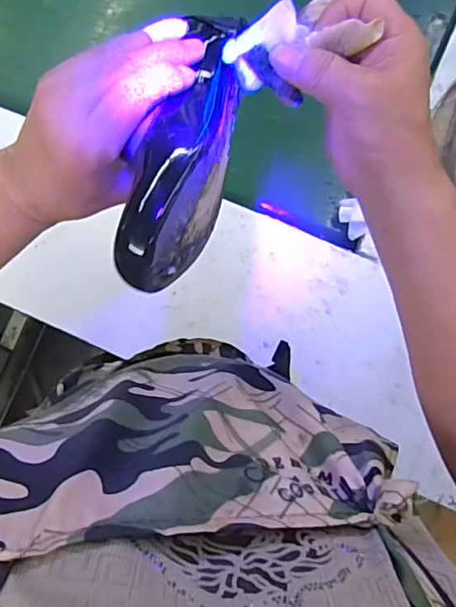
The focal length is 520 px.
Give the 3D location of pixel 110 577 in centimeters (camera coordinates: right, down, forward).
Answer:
(-4.2, 9.7, 18.9)

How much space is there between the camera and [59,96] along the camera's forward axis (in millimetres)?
289

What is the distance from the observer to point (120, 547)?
203 mm

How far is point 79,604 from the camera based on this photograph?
0.176 metres

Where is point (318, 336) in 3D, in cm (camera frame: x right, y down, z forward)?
(11.3, 4.1, 67.1)

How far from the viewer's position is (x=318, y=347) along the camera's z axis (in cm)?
67.2

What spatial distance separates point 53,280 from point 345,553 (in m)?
0.547

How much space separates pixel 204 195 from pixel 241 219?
1.303ft

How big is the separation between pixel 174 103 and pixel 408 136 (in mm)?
135

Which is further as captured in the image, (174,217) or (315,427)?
(315,427)

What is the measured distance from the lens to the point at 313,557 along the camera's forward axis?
22.9 cm

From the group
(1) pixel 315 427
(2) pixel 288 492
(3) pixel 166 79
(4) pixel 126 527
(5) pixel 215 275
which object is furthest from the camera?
(5) pixel 215 275

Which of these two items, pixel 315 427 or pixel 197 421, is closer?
pixel 197 421

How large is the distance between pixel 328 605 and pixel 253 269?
1.628 ft

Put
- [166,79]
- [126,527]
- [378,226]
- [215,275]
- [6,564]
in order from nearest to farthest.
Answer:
[6,564] → [126,527] → [166,79] → [378,226] → [215,275]

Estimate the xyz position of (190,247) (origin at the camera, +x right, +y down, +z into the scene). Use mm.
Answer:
(-22, -32, 296)

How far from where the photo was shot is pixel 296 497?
0.820 feet

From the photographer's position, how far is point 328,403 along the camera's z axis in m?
0.665

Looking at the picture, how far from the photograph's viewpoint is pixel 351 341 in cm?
66.7

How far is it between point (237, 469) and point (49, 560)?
0.101 meters

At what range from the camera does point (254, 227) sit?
0.677 meters
